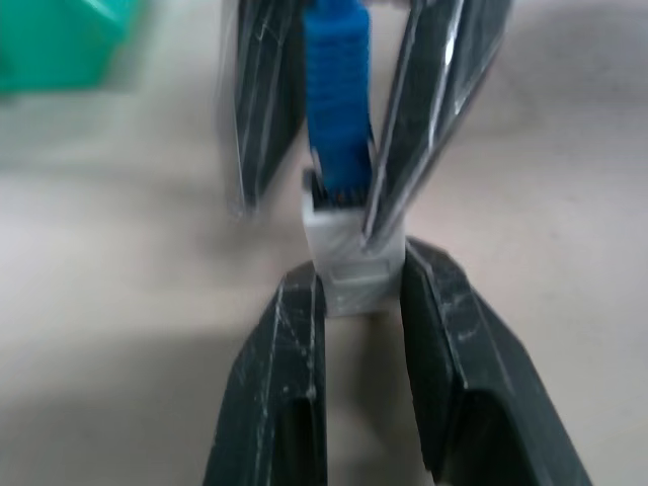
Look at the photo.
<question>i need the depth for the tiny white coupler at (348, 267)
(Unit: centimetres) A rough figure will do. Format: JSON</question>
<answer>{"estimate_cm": 8}</answer>
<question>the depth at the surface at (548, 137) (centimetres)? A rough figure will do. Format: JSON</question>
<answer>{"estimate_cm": 13}</answer>
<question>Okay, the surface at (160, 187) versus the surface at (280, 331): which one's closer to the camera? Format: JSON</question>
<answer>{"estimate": "surface at (280, 331)"}</answer>
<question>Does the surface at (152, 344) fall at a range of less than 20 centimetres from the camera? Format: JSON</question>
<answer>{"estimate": true}</answer>
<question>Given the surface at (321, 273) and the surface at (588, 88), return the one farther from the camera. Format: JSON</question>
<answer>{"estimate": "surface at (588, 88)"}</answer>
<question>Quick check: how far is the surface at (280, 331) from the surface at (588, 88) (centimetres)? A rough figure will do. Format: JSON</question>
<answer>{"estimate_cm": 15}</answer>
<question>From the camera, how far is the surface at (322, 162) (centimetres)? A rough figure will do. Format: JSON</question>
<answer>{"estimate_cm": 7}</answer>
